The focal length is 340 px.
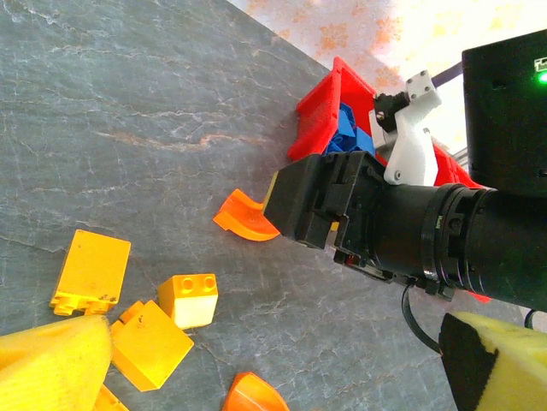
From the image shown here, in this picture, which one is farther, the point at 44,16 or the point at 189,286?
the point at 44,16

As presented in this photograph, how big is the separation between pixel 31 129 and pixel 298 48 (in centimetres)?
44.5

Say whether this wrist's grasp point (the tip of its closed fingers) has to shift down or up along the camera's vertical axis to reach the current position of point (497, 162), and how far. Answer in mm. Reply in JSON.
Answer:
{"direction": "up", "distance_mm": 53}

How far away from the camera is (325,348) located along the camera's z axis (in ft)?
1.001

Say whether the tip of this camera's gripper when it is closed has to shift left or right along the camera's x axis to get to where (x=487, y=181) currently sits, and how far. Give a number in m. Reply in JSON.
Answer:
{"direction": "right", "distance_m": 0.093}

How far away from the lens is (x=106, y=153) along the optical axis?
0.262 m

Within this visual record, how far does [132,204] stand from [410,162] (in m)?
0.202

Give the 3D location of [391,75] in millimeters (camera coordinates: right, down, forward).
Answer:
(233, -250, 640)

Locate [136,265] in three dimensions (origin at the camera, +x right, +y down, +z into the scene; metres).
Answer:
(-0.094, 0.042, 0.237)

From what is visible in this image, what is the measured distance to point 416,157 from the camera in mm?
219

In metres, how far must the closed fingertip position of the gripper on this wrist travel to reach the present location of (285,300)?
0.215

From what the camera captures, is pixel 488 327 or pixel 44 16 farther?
pixel 44 16

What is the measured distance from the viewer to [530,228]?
0.140 m

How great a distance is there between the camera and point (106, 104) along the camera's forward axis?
0.281 m

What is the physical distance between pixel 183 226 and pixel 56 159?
102mm

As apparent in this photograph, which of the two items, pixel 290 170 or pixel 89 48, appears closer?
pixel 290 170

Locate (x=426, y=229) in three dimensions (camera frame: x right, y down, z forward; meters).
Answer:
(0.081, 0.012, 0.173)

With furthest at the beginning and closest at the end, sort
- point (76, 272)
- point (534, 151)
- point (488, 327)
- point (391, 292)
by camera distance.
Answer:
point (391, 292) > point (76, 272) > point (534, 151) > point (488, 327)

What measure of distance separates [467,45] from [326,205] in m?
0.583

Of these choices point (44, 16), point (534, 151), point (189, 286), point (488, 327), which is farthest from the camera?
point (44, 16)

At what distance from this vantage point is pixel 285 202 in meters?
0.227

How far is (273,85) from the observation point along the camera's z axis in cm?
45.4

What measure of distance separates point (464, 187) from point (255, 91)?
0.304 metres

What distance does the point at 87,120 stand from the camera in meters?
0.265

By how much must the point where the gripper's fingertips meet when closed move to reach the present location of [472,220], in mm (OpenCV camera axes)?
(95, -28, 65)

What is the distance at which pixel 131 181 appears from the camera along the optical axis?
0.264m

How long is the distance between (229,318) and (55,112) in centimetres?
20.5
